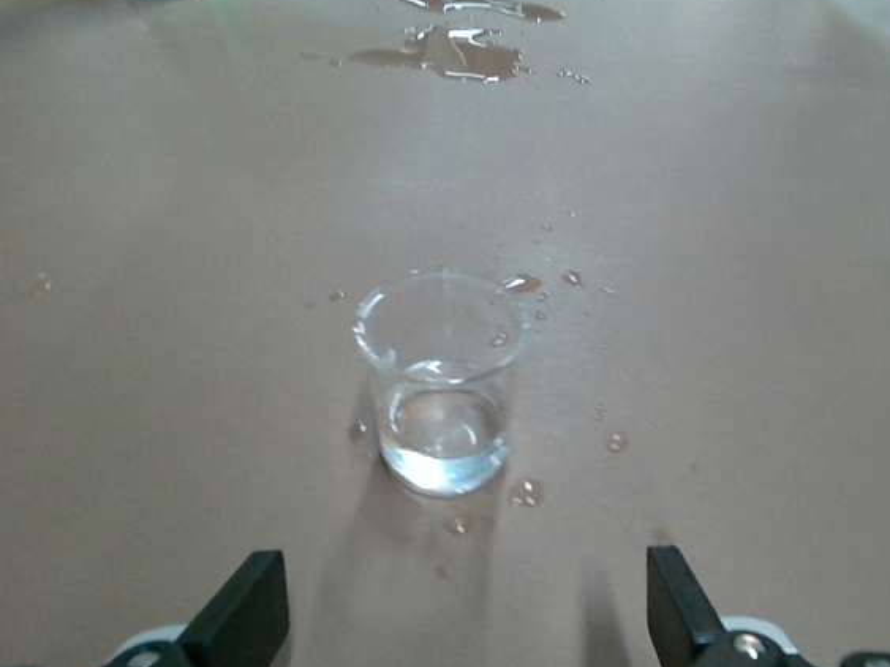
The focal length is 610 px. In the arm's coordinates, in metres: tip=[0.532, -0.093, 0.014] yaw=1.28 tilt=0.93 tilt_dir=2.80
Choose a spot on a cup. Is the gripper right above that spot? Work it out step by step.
Cup: pixel (440, 334)
Spot straight below the gripper: (467, 599)
Gap right in the picture ~ -0.016 m
Gap up in the picture ~ 0.105 m
Picture right, in the arm's axes = (cos(yaw), sin(yaw)) = (cos(1.28), sin(1.28)) = (0.287, 0.958)
Picture up, in the arm's axes = (-sin(yaw), cos(yaw)) = (-0.958, 0.287)
Move = gap right * picture right + gap up * picture up = -0.016 * (0.287, 0.958) + 0.105 * (-0.958, 0.287) = (-0.105, 0.015) m
Goal = tip + move = (0.532, -0.093) + (-0.105, 0.015) = (0.427, -0.078) m
Distance to move = sqrt((-0.105)**2 + 0.015**2) = 0.106 m
Lined up (within 0.02 m)? 0.106 >= 0.02, so no
